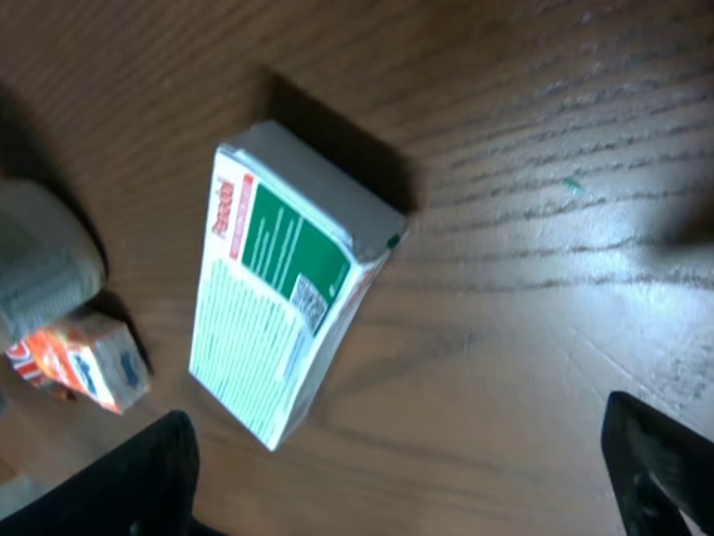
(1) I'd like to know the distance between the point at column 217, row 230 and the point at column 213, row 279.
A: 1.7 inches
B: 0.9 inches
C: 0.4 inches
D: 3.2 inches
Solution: B
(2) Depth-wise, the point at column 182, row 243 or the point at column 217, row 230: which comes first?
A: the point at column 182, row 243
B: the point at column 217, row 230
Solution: B
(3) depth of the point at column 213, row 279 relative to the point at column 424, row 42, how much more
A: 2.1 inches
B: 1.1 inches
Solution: A
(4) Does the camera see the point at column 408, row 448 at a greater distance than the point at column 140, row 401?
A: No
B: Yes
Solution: A
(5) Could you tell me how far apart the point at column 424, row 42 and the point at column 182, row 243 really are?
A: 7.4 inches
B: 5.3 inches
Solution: B
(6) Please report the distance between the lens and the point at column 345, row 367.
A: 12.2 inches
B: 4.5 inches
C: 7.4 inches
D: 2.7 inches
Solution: C
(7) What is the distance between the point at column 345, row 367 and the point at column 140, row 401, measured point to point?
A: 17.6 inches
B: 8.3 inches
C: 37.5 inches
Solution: B
